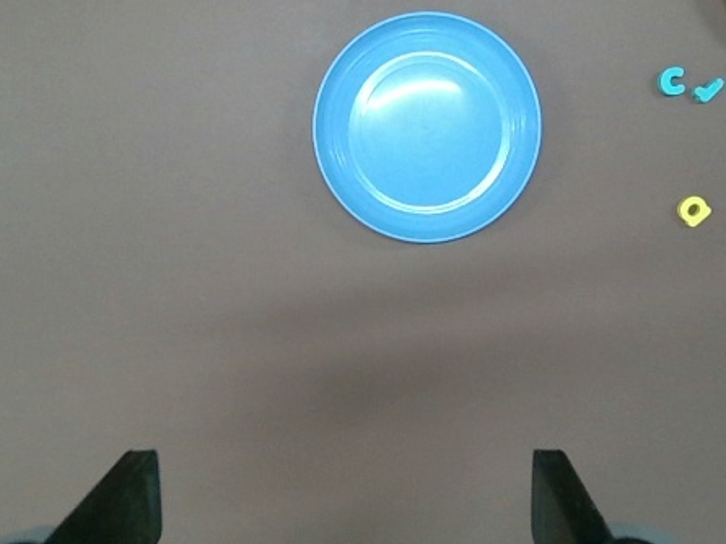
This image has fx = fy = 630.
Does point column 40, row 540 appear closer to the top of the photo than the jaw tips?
no
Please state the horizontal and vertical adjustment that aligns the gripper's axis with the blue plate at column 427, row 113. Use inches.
right 1.8 inches, then up 5.0 inches
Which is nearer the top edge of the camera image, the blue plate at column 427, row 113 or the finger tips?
the blue plate at column 427, row 113
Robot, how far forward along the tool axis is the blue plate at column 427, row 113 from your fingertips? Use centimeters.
41.1 centimeters
